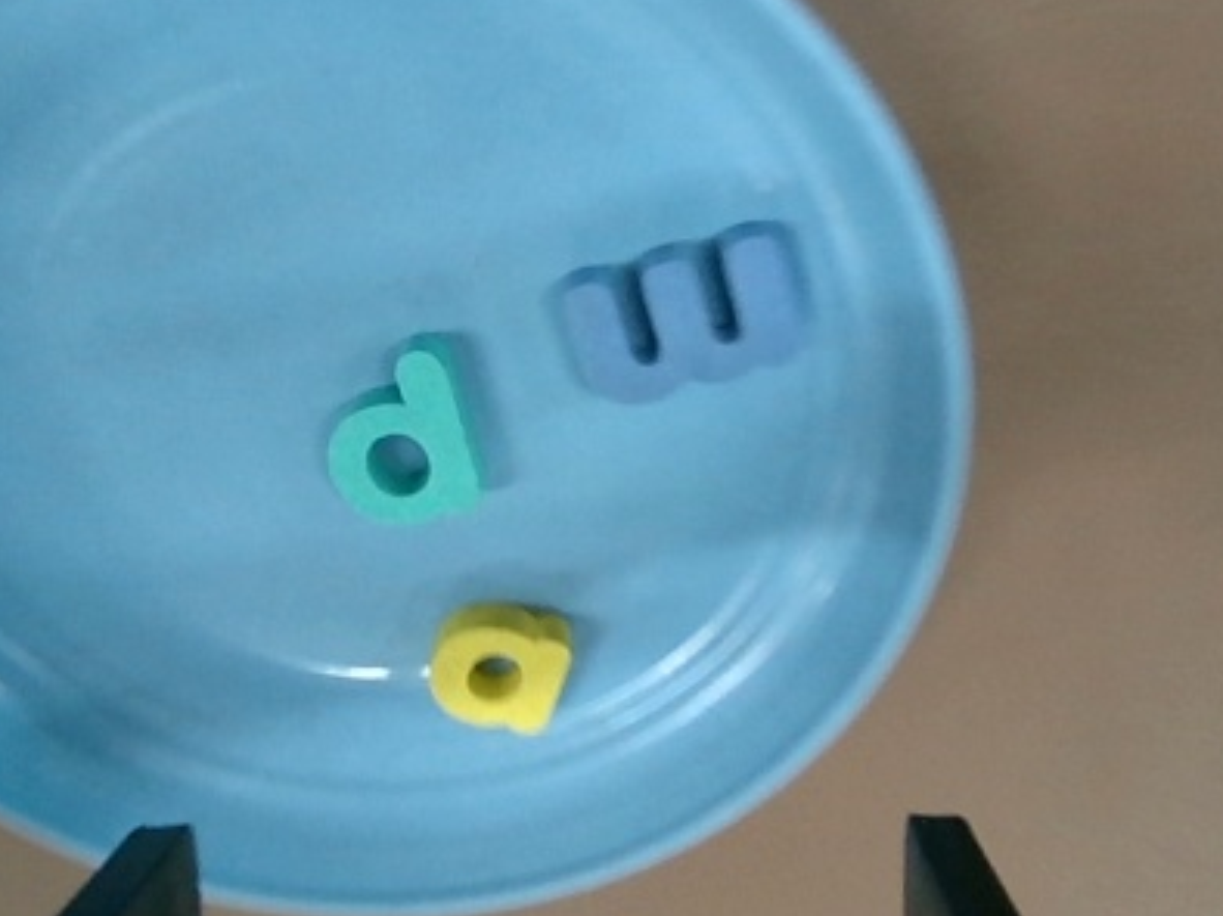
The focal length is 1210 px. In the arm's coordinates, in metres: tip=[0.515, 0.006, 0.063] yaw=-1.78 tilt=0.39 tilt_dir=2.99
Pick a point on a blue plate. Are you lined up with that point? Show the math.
Blue plate: at (7, 253)
Spot straight below the gripper: (567, 565)
Gap right in the image ≈ -0.086 m
Gap up in the image ≈ 0.064 m
Image right, in the arm's axes = (cos(yaw), sin(yaw)) = (cos(-1.78), sin(-1.78)) = (-0.208, -0.978)
Image up, in the arm's axes = (-sin(yaw), cos(yaw)) = (0.978, -0.208)
Move = gap right × image right + gap up × image up = -0.086 × (-0.208, -0.978) + 0.064 × (0.978, -0.208) = (0.080, 0.071) m
Target = tip + move = (0.515, 0.006) + (0.080, 0.071) = (0.595, 0.077) m
Distance to move = √(0.080² + 0.071²) = 0.107 m
Lined up (within 0.02 m)? 0.107 ≥ 0.02, so no
